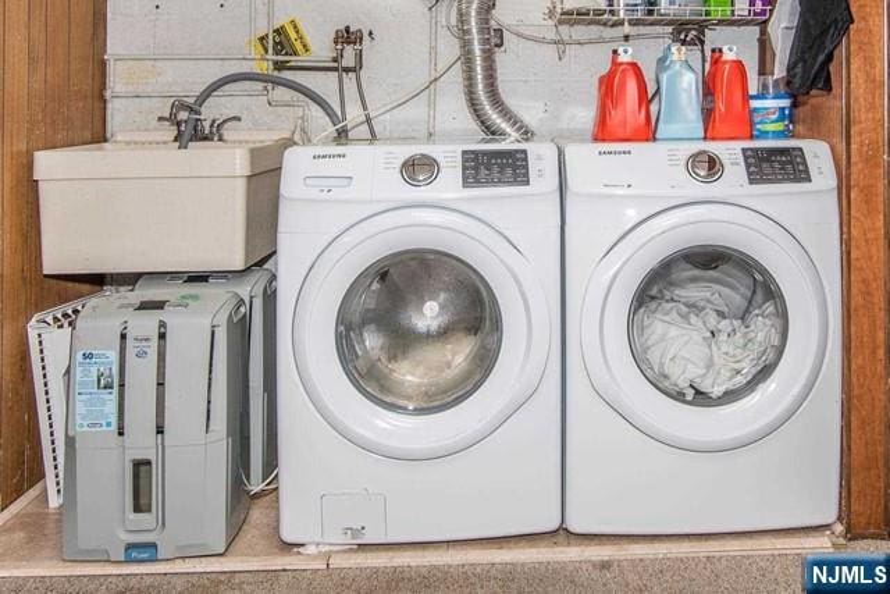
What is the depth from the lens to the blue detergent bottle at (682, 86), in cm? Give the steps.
Edges: (678, 43), (677, 140)
Physical span across the line of sight ~ 24.9 cm
Span in pixels = sqrt((678 - 677)**2 + (140 - 43)**2) = 97 px
Focal length ~ 750 px
Distance from the camera = focal length * physical span / span in pixels = 750 * 24.9 / 97 = 192.5 cm
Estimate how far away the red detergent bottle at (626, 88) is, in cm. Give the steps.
Edges: (622, 45), (622, 142)
Physical span across the line of sight ~ 24.7 cm
Span in pixels = 142 - 45 = 97 px
Distance from the camera = focal length * physical span / span in pixels = 750 * 24.7 / 97 = 191.0 cm
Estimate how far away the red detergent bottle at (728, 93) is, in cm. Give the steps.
Edges: (728, 45), (728, 140)
Physical span across the line of sight ~ 24.3 cm
Span in pixels = 140 - 45 = 95 px
Distance from the camera = focal length * physical span / span in pixels = 750 * 24.3 / 95 = 191.8 cm
